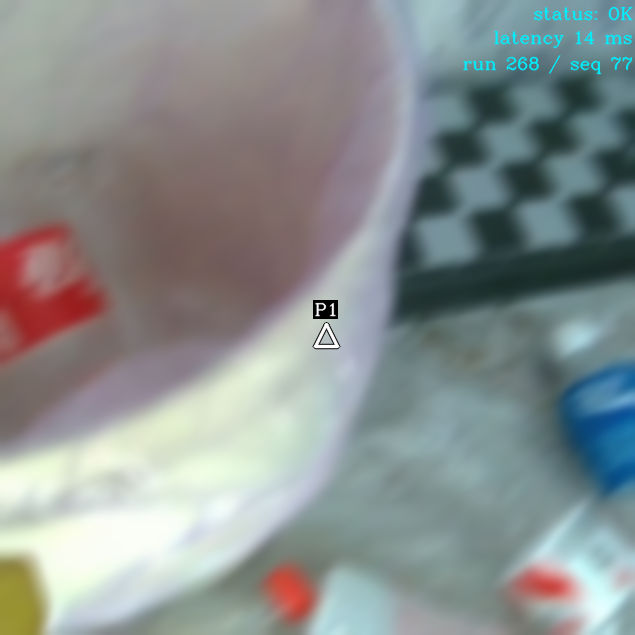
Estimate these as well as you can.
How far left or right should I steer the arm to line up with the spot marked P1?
left: 0.014 metres
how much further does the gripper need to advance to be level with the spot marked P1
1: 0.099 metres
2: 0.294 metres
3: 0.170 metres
1: 0.099 metres
